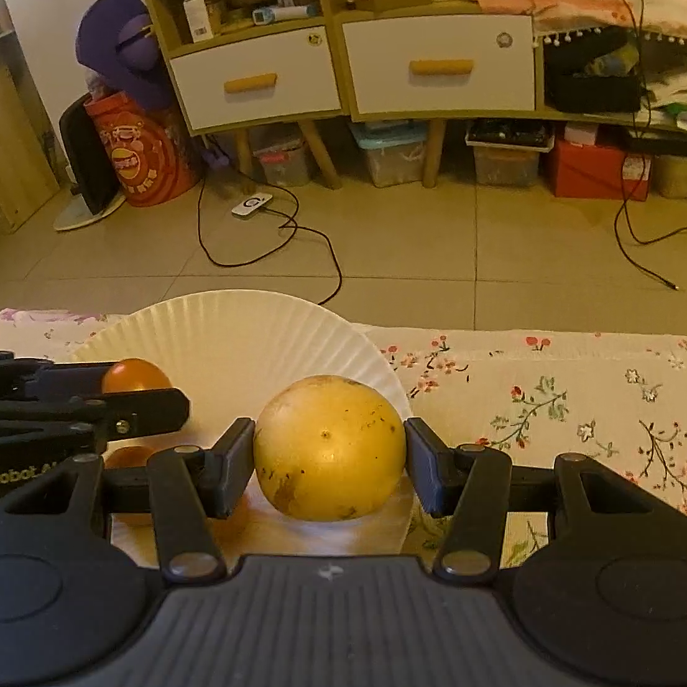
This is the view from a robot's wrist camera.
The large yellow round fruit seen at [331, 439] lies, in relation to the red bag seen at [147, 147], on the right side of it in the image.
toward the white plate seen at [230, 349], the camera-relative depth direction for the large yellow round fruit seen at [331, 439]: farther
To reach the horizontal middle of the picture, the white plate seen at [230, 349] must slide right.
the red bag seen at [147, 147] is the destination; in depth from the camera, the white plate seen at [230, 349] goes farther
Sliding the red bag seen at [147, 147] over to the white plate seen at [230, 349] would move it in the image in this vertical direction: down.
The vertical direction in the picture that takes the red bag seen at [147, 147] to the large yellow round fruit seen at [331, 439] is down.
